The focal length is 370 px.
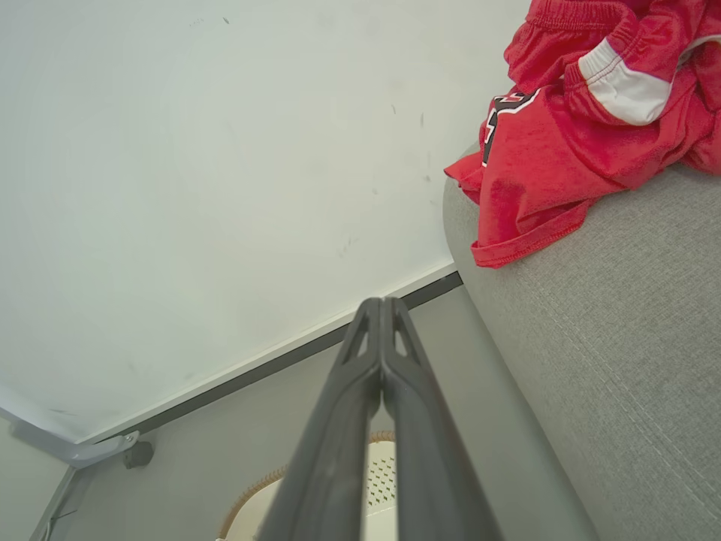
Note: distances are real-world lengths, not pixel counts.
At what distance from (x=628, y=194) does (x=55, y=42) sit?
695 mm

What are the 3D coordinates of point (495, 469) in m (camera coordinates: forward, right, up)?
(0.467, 0.187, -0.277)

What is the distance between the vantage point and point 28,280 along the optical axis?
2.308 ft

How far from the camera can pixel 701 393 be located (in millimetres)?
150

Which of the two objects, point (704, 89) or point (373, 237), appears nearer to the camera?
point (704, 89)

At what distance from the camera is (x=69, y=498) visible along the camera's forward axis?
860 millimetres

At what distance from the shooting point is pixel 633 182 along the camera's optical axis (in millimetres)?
226

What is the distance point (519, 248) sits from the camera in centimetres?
27.3

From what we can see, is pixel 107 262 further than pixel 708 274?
Yes

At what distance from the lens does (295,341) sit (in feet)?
2.62

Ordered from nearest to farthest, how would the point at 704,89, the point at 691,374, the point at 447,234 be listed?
the point at 691,374 → the point at 704,89 → the point at 447,234

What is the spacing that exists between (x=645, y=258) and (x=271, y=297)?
0.65m

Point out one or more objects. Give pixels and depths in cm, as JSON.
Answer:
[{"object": "basket", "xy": [257, 493], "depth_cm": 48.0}, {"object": "seat", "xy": [704, 338], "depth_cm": 15.9}, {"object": "clothing", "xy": [590, 112], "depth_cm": 22.6}]

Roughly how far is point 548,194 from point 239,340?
2.339ft

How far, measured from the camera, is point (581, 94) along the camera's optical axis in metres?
0.23

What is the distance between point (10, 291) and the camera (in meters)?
0.71

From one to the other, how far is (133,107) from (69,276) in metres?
0.35

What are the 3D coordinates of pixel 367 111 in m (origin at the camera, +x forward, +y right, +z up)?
(0.572, 0.012, 0.241)
